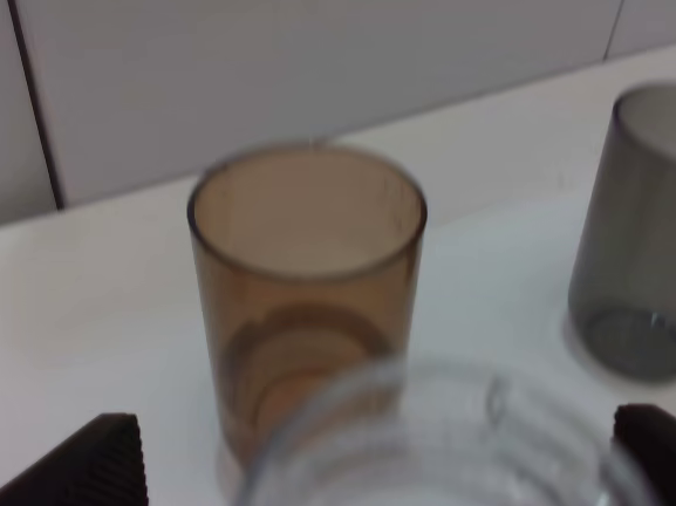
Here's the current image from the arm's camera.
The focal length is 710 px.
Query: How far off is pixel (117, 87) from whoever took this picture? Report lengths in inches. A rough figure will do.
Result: ~14 in
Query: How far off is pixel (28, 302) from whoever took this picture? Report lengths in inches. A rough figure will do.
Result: ~13 in
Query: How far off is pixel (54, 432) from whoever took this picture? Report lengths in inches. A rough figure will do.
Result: ~10 in
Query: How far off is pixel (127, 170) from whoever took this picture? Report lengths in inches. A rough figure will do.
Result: ~15 in
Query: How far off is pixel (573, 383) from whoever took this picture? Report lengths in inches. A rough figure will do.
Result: ~12 in
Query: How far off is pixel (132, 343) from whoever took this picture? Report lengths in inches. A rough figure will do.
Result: ~12 in
